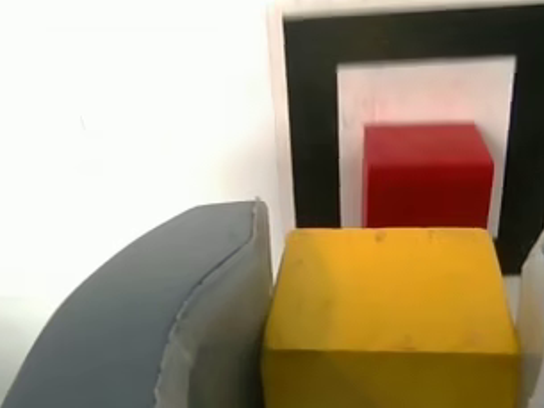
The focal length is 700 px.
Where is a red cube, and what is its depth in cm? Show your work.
Pixel: (427, 173)
Endpoints: (364, 175), (493, 175)
Apparent size = 493 − 364 = 129 px
True size ≈ 4.0 cm
Depth = focal length × true size ÷ apparent size = 700 × 4.0 ÷ 129 = 21.7 cm
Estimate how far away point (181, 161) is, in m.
0.267
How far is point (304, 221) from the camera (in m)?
0.278
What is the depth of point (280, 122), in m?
0.256
